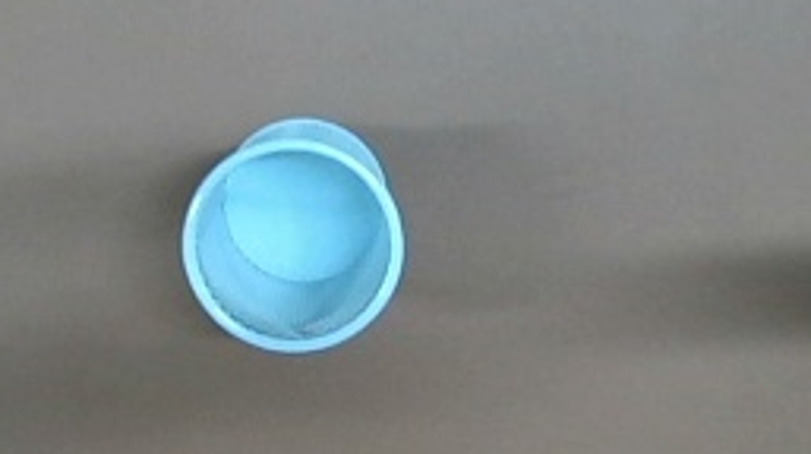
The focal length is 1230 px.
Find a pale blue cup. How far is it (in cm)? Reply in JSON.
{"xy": [291, 225], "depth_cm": 59.1}
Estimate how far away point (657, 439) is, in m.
0.611
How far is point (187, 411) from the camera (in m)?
0.612
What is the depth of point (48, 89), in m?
0.589
